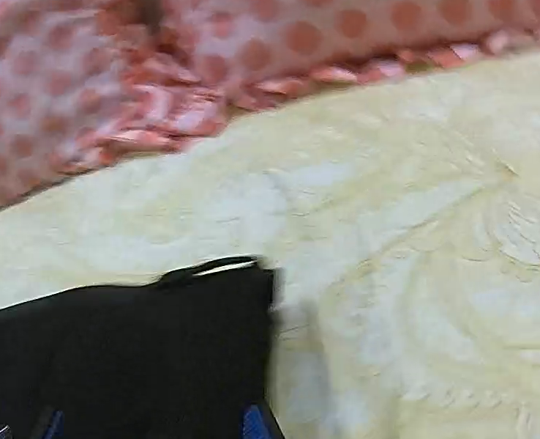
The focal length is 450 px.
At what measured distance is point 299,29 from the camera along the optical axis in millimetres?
350

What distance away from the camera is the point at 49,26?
1.254 ft

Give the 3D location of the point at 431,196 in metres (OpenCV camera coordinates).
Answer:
(0.084, -0.015, 0.225)

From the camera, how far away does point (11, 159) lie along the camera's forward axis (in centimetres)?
42.1

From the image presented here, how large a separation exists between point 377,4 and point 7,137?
37.5cm

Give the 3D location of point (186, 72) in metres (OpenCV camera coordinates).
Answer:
(-0.076, -0.149, 0.434)

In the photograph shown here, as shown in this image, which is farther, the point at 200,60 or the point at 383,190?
the point at 200,60

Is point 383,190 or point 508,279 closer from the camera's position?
point 508,279

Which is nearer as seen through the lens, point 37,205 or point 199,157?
point 199,157

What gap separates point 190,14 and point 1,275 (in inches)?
11.44

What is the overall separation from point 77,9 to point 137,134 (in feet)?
0.499

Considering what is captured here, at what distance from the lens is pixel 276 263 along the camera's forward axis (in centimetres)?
22.3

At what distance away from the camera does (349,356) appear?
0.548 feet

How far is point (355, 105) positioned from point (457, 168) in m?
0.113

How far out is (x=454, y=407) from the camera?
137mm

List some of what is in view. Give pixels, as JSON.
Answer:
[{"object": "small label", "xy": [217, 267]}]

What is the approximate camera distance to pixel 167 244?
10.73 inches

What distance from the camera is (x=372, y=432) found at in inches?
5.48
